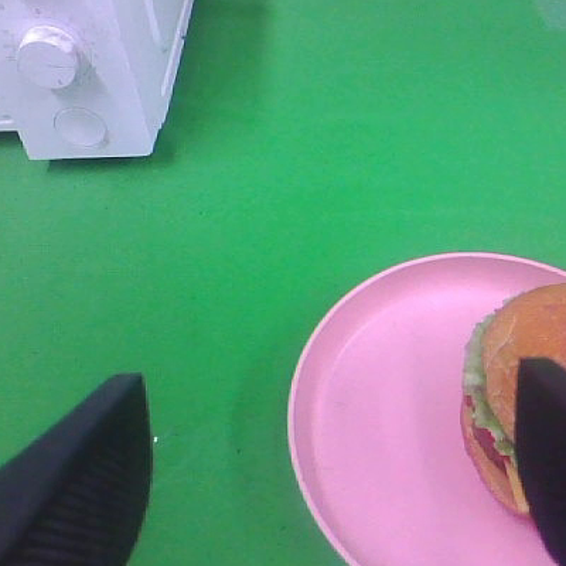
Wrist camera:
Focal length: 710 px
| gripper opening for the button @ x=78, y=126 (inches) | 1.4 |
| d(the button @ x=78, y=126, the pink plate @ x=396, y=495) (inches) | 12.9 |
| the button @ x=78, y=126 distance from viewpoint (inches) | 19.8 |
